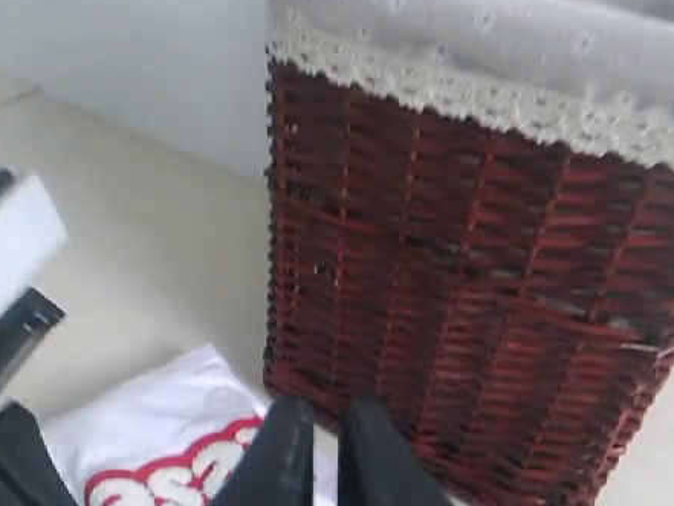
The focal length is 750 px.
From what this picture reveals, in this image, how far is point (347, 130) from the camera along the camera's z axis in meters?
0.451

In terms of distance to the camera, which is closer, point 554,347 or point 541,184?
point 541,184

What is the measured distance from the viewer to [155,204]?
864mm

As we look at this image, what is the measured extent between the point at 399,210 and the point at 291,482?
14.88 inches

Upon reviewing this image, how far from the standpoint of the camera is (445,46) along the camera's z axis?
1.245 ft

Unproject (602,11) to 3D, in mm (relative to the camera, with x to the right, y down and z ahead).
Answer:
(119, -108, 341)

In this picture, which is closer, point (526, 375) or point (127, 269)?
point (526, 375)

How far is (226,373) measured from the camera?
626mm

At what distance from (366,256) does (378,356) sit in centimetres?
8.6

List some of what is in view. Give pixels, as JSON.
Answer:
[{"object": "lace-edged cloth liner", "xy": [523, 104]}]

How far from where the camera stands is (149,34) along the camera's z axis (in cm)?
89.1

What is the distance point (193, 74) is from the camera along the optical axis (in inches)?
34.83

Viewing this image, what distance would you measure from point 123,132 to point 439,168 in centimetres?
66.5

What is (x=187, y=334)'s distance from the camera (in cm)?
69.8

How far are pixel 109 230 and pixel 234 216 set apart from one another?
13.8 centimetres

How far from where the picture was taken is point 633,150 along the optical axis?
14.32 inches

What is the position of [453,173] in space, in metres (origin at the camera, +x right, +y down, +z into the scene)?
(0.065, -0.045, 0.426)

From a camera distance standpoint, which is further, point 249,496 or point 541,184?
point 541,184
